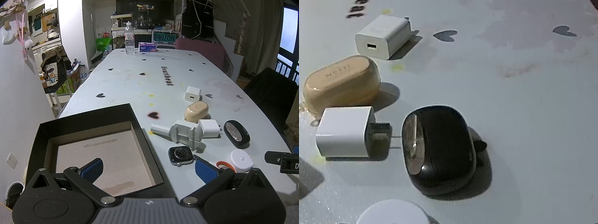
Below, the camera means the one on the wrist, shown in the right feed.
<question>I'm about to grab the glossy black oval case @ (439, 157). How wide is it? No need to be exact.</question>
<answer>~5 centimeters</answer>
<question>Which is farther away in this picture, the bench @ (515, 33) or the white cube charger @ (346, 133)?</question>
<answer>The bench</answer>
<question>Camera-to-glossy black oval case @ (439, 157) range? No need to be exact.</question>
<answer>~25 centimeters</answer>
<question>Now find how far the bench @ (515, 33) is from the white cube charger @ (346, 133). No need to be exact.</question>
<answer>~25 centimeters</answer>
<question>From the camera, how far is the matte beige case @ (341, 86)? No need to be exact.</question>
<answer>~29 centimeters</answer>
